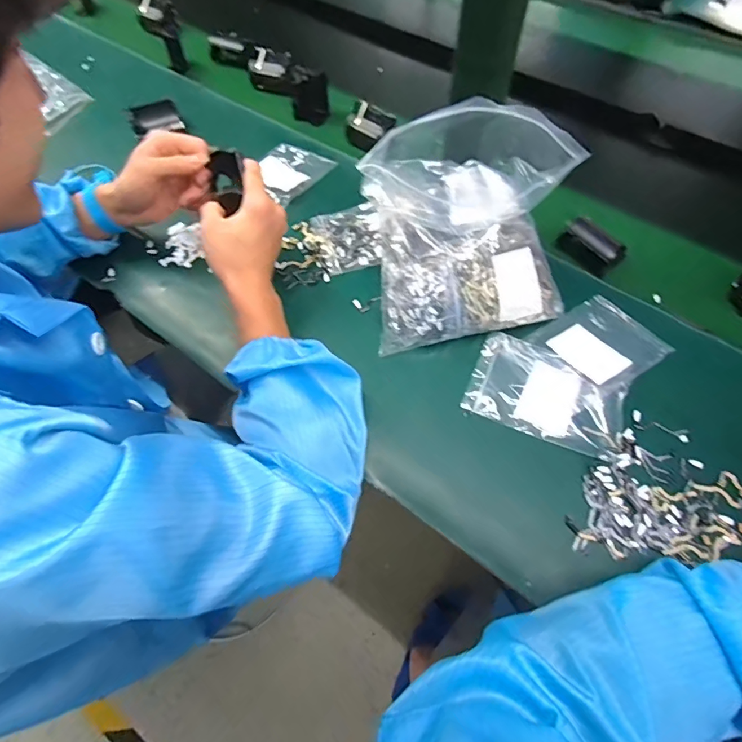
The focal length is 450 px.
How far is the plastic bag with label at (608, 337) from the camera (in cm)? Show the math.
Edge pixels: (526, 337), (673, 350)
Real size ≈ 15.5 cm
Size in the image = sqrt((673 - 526)^2 + (350 - 337)^2) = 148 px
Distance from the camera = focal length * real size / size in the image = 450 * 15.5 / 148 = 47.1 cm
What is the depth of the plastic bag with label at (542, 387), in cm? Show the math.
Edge pixels: (474, 369), (621, 426)
Real size ≈ 15.9 cm
Size in the image = sqrt((621 - 474)^2 + (426 - 369)^2) = 158 px
Distance from the camera = focal length * real size / size in the image = 450 * 15.9 / 158 = 45.3 cm
